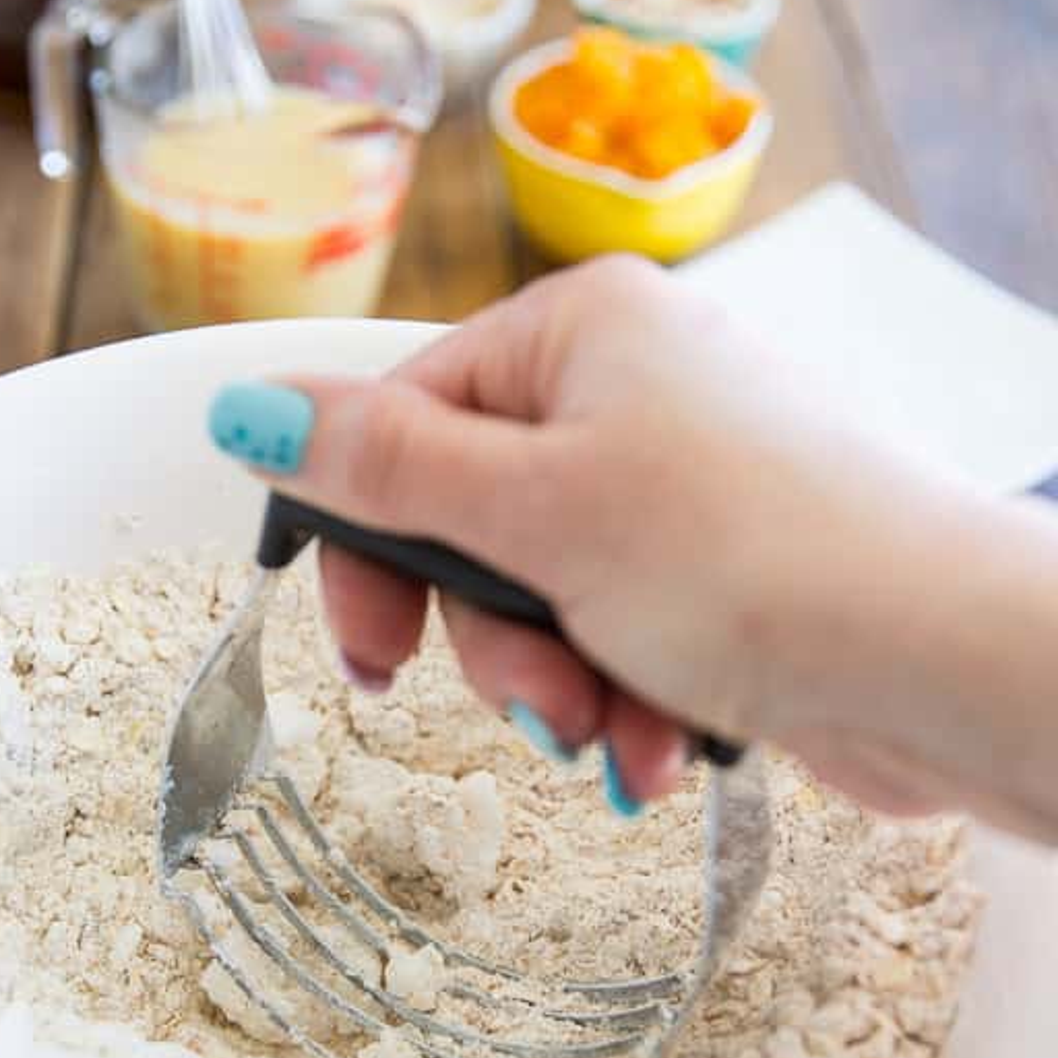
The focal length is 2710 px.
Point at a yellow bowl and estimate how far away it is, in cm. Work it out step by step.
Location: (612, 195)
Endpoints: (499, 160), (744, 197)
Span in pixels = √((744 − 499)² + (197 − 160)²) = 248 px
Real span ≈ 8.6 cm
Depth = focal length × real span ÷ span in pixels = 2710 × 8.6 ÷ 248 = 94.0 cm
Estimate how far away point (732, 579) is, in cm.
58.5
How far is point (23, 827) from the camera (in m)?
0.705
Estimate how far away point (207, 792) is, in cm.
71.0
